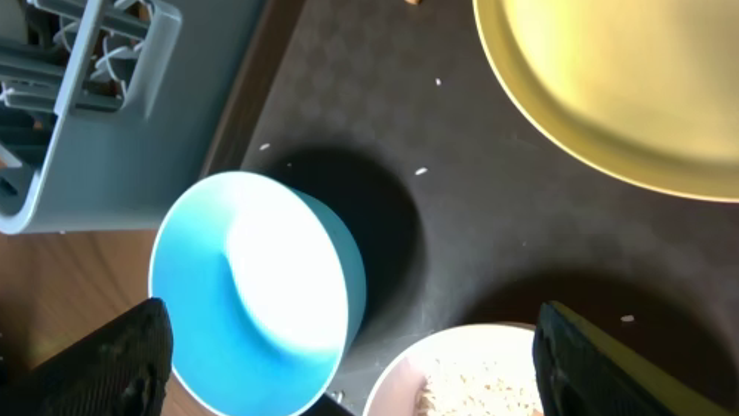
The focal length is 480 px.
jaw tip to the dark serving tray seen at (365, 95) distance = 7 in.
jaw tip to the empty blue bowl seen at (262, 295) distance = 8 in.
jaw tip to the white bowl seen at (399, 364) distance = 4 in.
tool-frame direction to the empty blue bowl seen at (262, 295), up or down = Down.
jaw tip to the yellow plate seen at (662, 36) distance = 7 in.
